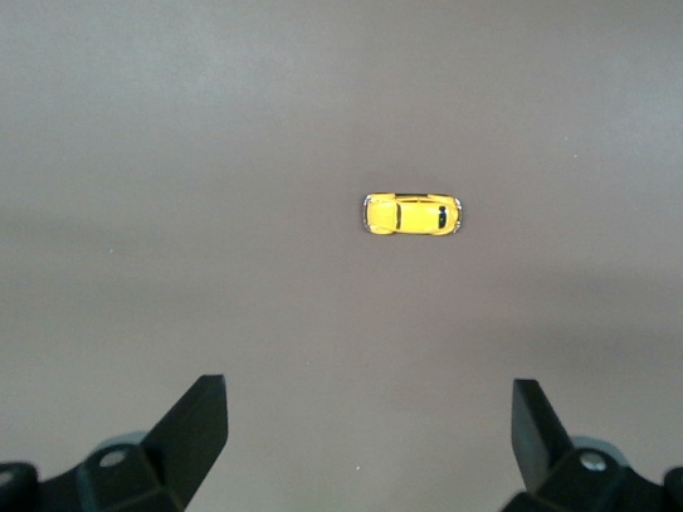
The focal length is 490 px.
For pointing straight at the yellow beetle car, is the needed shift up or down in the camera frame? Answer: Up.
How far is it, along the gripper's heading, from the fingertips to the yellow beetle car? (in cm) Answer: About 39.2 cm.
